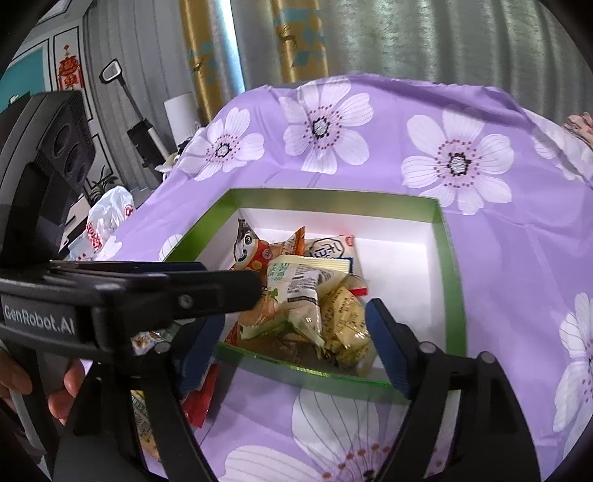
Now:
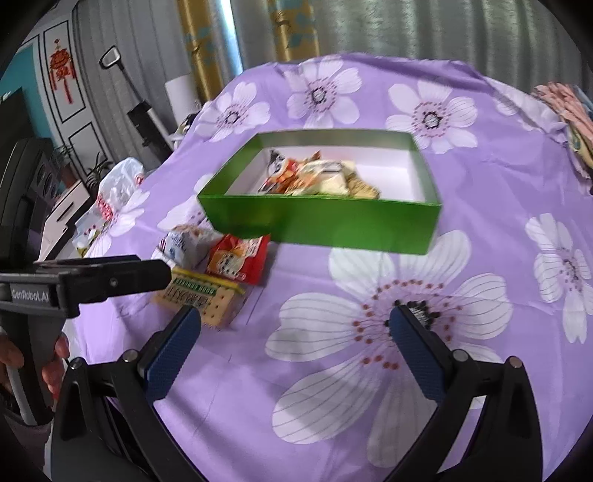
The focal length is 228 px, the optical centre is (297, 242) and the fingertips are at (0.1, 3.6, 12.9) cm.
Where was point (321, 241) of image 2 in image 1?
[285, 382]
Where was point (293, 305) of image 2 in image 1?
[240, 456]
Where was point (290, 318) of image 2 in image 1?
[236, 469]
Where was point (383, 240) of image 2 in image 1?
[371, 390]
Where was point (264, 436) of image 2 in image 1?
out of view
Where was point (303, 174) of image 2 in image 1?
[269, 287]
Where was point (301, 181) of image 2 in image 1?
[262, 306]
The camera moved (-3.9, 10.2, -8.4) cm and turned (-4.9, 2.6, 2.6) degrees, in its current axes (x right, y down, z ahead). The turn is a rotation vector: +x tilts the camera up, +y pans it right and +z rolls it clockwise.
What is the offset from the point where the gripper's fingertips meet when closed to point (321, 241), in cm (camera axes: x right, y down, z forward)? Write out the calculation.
In image 1: (285, 382)
Lens distortion: too large to triangulate
Depth by eye: about 25.3 cm
Right of the camera = (x - centre x) * depth / focal length = (321 - 297) * 25.3 / 228 = 2.7 cm
Down from the camera = (y - centre y) * depth / focal length = (241 - 242) * 25.3 / 228 = -0.1 cm
Offset = (right, down, depth) - fingertips = (2.7, -0.1, 25.3) - (0.1, 3.6, 12.9) = (2.6, -3.7, 12.4) cm
Between the fingers? no
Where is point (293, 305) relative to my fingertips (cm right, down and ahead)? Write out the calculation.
In image 1: (240, 456)
Lens distortion: too large to triangulate
Depth by eye: about 21.1 cm
Right of the camera: about -0.4 cm
Down from the camera: about 6.0 cm
Offset = (right, down, depth) - fingertips = (-0.4, 6.0, 21.1) - (0.1, 3.6, 12.9) = (-0.5, 2.4, 8.2) cm
Between the fingers? no
